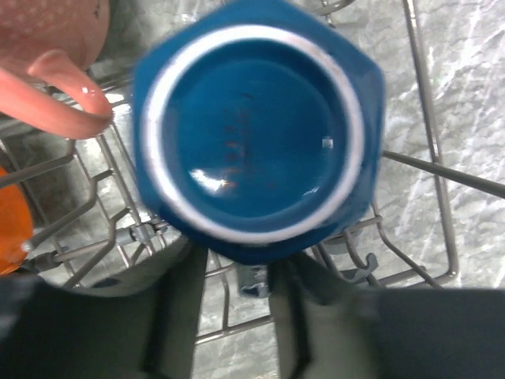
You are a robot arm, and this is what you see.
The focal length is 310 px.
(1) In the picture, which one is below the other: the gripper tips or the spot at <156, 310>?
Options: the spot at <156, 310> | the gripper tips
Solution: the spot at <156, 310>
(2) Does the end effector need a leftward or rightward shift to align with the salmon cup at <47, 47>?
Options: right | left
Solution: left
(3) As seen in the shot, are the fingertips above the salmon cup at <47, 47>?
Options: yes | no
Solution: no
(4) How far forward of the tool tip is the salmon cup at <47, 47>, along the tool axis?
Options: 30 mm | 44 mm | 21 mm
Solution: 44 mm
